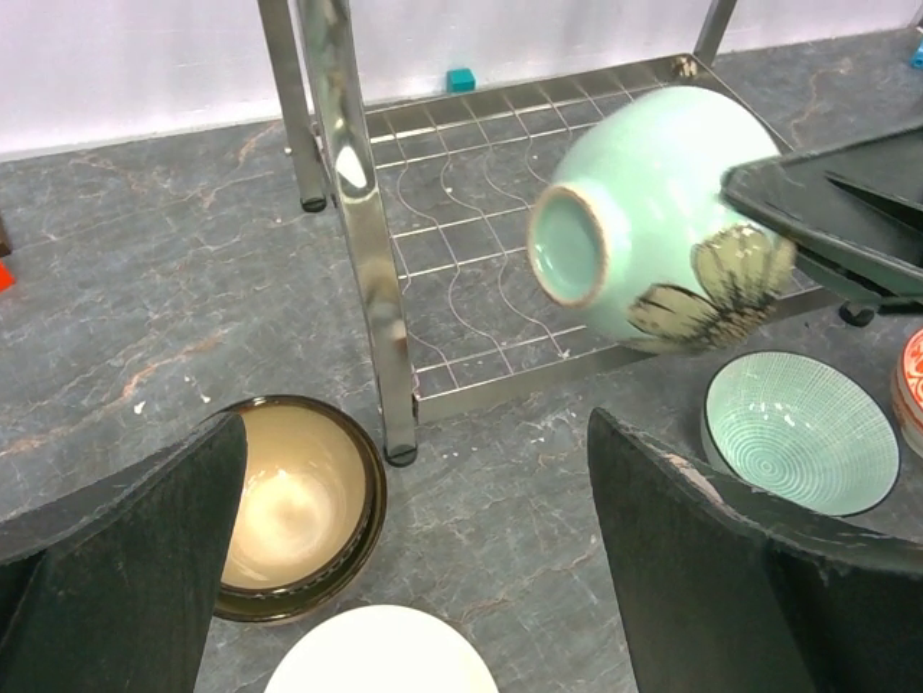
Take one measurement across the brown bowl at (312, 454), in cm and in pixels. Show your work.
Real span: about 10.8 cm
Edges: (298, 591), (304, 398)
Span in the image = sqrt((304 - 298)^2 + (591 - 398)^2) = 193 px
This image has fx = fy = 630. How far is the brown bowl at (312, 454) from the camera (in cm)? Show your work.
Distance from the camera = focal length * real span / span in the image = 630 * 10.8 / 193 = 35.3 cm
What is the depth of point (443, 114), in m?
0.573
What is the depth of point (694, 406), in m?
0.446
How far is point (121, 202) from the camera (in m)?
0.572
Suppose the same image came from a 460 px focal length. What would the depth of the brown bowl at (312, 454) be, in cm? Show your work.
Distance from the camera = focal length * real span / span in the image = 460 * 10.8 / 193 = 25.7 cm
